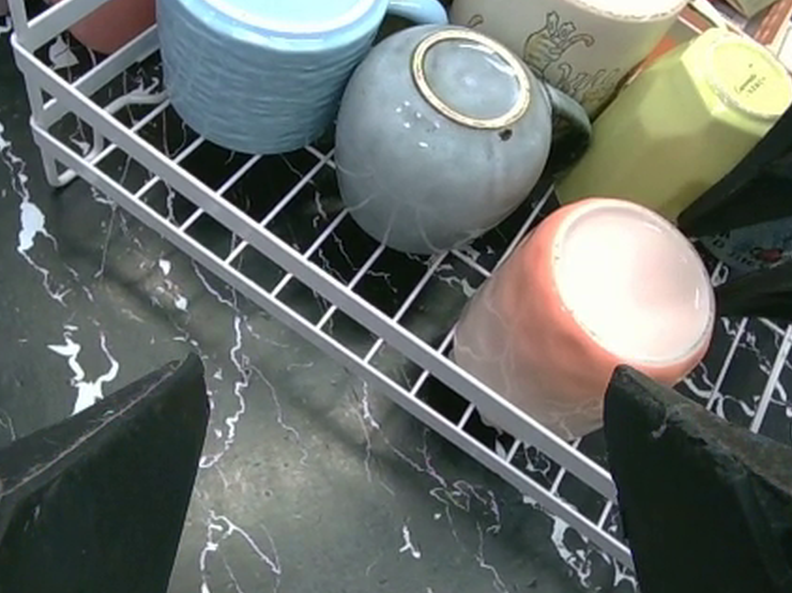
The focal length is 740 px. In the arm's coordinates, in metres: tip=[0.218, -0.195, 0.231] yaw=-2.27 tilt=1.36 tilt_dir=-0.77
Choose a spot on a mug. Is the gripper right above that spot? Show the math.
Mug: pixel (271, 15)
Going straight down, the gripper lands at: (263, 536)
Gap right in the picture ≈ -0.032 m
Gap up in the picture ≈ 0.181 m
Picture right, in the arm's axes = (cos(yaw), sin(yaw)) = (cos(-2.27), sin(-2.27)) = (-0.644, -0.765)
Picture up, in the arm's axes = (-sin(yaw), cos(yaw)) = (0.765, -0.644)
Move = gap right × picture right + gap up × picture up = -0.032 × (-0.644, -0.765) + 0.181 × (0.765, -0.644) = (0.159, -0.092) m
New position = tip + move = (0.218, -0.195) + (0.159, -0.092) = (0.377, -0.287) m
Distance to move = √(0.159² + (-0.092)²) = 0.184 m
Lined up (within 0.02 m)? 0.184 ≥ 0.02, so no
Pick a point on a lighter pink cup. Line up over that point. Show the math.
Lighter pink cup: pixel (605, 288)
Going straight down, the gripper lands at: (263, 536)
Gap right in the picture ≈ 0.105 m
Gap up in the picture ≈ 0.076 m
Picture right, in the arm's axes = (cos(yaw), sin(yaw)) = (cos(-2.27), sin(-2.27)) = (-0.644, -0.765)
Picture up, in the arm's axes = (-sin(yaw), cos(yaw)) = (0.765, -0.644)
Move = gap right × picture right + gap up × picture up = 0.105 × (-0.644, -0.765) + 0.076 × (0.765, -0.644) = (-0.009, -0.129) m
New position = tip + move = (0.218, -0.195) + (-0.009, -0.129) = (0.209, -0.324) m
Distance to move = √((-0.009)² + (-0.129)²) = 0.129 m
Lined up before moving (within 0.02 m)? 0.129 ≥ 0.02, so no
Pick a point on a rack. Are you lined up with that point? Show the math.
Rack: pixel (280, 199)
Going straight down, the gripper lands at: (263, 536)
Gap right in the picture ≈ -0.009 m (as if seen from straight overhead; perspective puts the point's pixel right of the landing spot)
Gap up in the picture ≈ 0.180 m
Picture right, in the arm's axes = (cos(yaw), sin(yaw)) = (cos(-2.27), sin(-2.27)) = (-0.644, -0.765)
Picture up, in the arm's axes = (-sin(yaw), cos(yaw)) = (0.765, -0.644)
Move = gap right × picture right + gap up × picture up = -0.009 × (-0.644, -0.765) + 0.180 × (0.765, -0.644) = (0.143, -0.109) m
New position = tip + move = (0.218, -0.195) + (0.143, -0.109) = (0.361, -0.304) m
Distance to move = √(0.143² + (-0.109)²) = 0.180 m
Lined up (within 0.02 m)? 0.180 ≥ 0.02, so no
